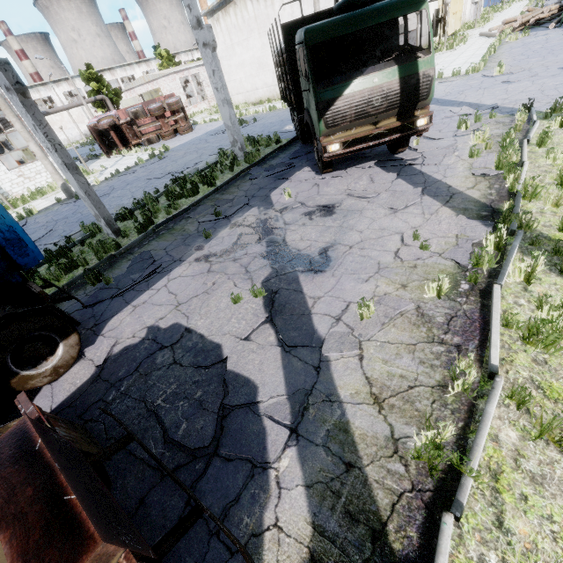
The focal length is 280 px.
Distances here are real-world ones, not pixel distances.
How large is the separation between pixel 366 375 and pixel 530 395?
1662 millimetres

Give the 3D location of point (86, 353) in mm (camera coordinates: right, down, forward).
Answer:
(-3615, 1330, 5223)

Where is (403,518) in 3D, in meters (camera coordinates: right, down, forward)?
(1.07, 2.08, 2.47)

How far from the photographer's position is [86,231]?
34.2 feet

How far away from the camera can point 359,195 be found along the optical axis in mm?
7301

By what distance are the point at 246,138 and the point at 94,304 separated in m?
12.6

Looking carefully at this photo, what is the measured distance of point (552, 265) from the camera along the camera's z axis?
4.19m

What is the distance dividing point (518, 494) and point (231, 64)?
118 ft

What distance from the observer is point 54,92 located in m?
51.6

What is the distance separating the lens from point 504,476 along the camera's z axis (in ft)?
8.28

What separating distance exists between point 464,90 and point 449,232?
12.5 metres

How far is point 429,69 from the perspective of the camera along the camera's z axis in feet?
21.8

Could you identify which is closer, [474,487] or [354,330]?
[474,487]

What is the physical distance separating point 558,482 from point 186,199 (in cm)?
1157

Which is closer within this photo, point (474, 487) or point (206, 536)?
point (474, 487)

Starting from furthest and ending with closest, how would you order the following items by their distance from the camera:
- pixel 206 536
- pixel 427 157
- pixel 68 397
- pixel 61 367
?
pixel 427 157, pixel 61 367, pixel 68 397, pixel 206 536

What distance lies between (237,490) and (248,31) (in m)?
33.7

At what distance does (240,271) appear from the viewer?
6125mm

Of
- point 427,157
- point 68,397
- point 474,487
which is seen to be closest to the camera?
point 474,487

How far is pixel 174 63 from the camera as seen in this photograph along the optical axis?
164 ft

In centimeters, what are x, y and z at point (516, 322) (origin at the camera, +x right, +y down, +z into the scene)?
(287, 50, 344)

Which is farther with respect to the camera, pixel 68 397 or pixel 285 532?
pixel 68 397

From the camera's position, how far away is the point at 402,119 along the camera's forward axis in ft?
24.0
